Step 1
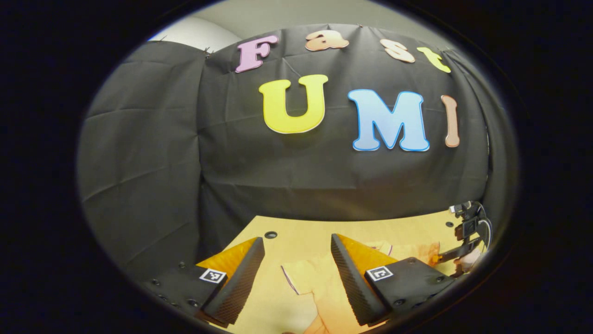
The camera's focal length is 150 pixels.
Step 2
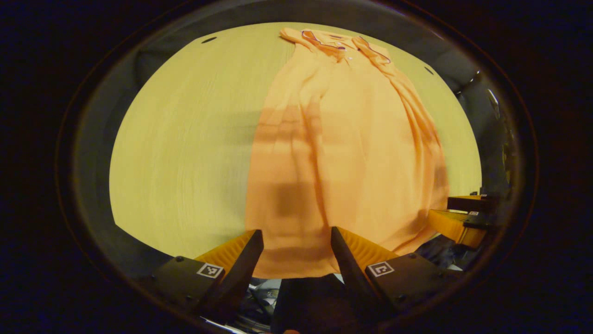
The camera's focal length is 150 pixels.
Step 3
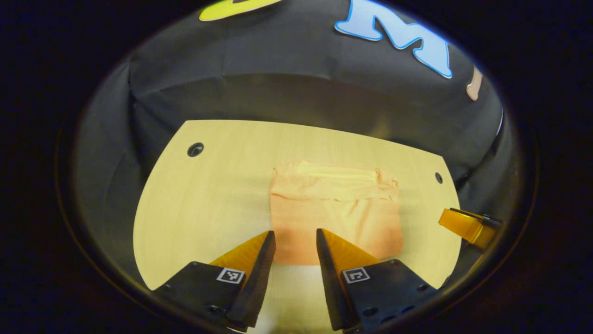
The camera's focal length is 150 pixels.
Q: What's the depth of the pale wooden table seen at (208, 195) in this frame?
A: 33.6 centimeters
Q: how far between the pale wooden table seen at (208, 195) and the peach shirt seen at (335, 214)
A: 32.7 centimeters
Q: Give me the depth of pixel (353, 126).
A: 48.8 centimeters
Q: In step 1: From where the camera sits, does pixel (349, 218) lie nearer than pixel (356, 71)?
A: no
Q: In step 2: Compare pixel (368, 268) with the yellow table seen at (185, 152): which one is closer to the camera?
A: pixel (368, 268)
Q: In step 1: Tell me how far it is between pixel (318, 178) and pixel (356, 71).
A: 59.4 centimeters
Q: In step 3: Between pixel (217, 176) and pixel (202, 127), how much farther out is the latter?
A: 10.8 centimeters
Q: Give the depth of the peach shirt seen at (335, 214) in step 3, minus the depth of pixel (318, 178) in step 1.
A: -32.7 centimeters
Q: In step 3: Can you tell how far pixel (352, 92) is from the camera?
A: 36.7 centimeters
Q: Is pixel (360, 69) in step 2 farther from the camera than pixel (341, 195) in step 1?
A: no
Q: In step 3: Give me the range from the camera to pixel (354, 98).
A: 38.4 centimeters
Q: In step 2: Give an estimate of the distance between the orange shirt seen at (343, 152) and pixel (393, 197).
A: 9.8 centimeters
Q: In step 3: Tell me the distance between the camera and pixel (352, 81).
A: 33.4 centimeters
